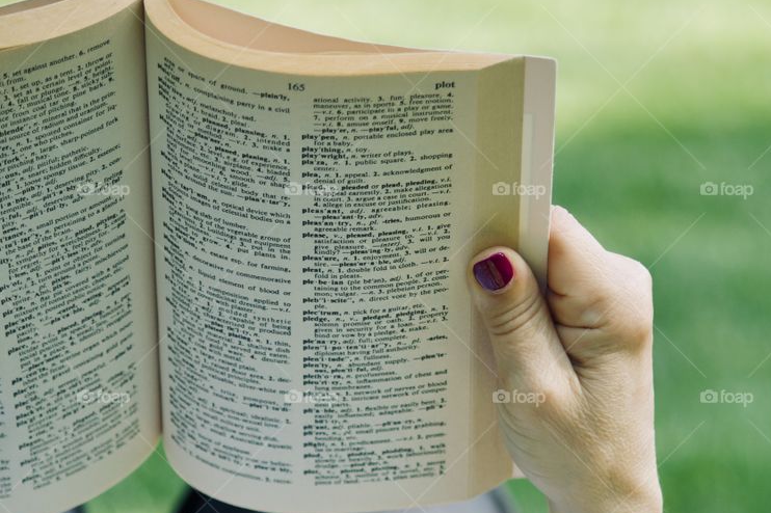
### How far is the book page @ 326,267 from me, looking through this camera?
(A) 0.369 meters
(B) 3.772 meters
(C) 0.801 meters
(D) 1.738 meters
C

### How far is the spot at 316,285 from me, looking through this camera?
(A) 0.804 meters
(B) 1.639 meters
A

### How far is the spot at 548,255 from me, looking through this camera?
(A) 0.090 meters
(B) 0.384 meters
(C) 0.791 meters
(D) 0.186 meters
C

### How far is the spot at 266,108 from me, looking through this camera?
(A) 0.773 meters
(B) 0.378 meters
A

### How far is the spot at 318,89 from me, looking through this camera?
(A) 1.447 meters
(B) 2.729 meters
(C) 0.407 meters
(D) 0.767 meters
D

